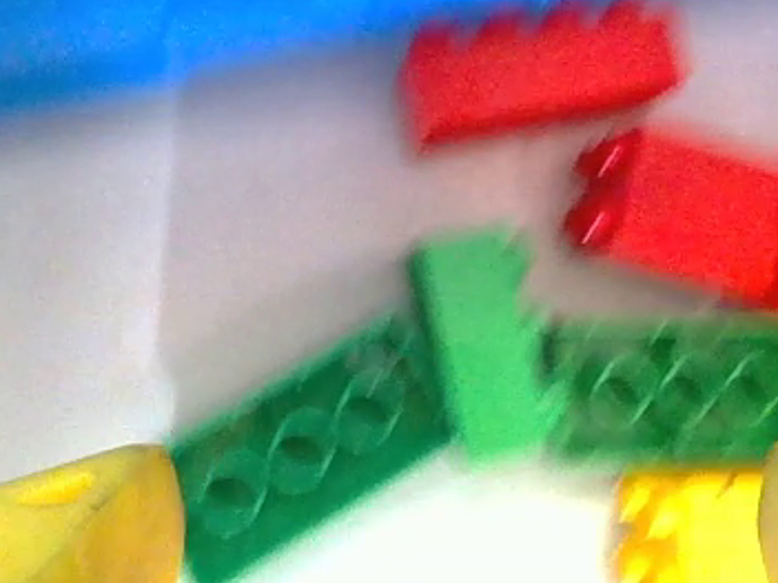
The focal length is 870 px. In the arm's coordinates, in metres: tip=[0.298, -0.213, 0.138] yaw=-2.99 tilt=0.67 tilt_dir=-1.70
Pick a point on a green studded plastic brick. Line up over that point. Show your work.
Green studded plastic brick: pixel (353, 420)
Going straight down, the gripper lands at: (374, 414)
Gap right in the picture ≈ -0.004 m
Gap up in the picture ≈ -0.001 m
Picture right, in the arm's axes = (cos(yaw), sin(yaw)) = (cos(-2.99), sin(-2.99)) = (-0.989, -0.151)
Picture up, in the arm's axes = (-sin(yaw), cos(yaw)) = (0.151, -0.989)
Move = gap right × picture right + gap up × picture up = -0.004 × (-0.989, -0.151) + (-0.001) × (0.151, -0.989) = (0.004, 0.002) m
Target = tip + move = (0.298, -0.213) + (0.004, 0.002) = (0.302, -0.211) m
Distance to move = √(0.004² + 0.002²) = 0.004 m
Lined up to begin with (within 0.02 m)? 0.004 < 0.02, so yes
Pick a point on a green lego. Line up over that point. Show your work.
Green lego: pixel (466, 275)
Going straight down, the gripper lands at: (374, 414)
Gap right in the picture ≈ 0.019 m
Gap up in the picture ≈ 0.029 m
Picture right, in the arm's axes = (cos(yaw), sin(yaw)) = (cos(-2.99), sin(-2.99)) = (-0.989, -0.151)
Picture up, in the arm's axes = (-sin(yaw), cos(yaw)) = (0.151, -0.989)
Move = gap right × picture right + gap up × picture up = 0.019 × (-0.989, -0.151) + 0.029 × (0.151, -0.989) = (-0.014, -0.032) m
Target = tip + move = (0.298, -0.213) + (-0.014, -0.032) = (0.284, -0.245) m
Distance to move = √((-0.014)² + (-0.032)²) = 0.035 m
Lined up to begin with (within 0.02 m)? 0.035 ≥ 0.02, so no
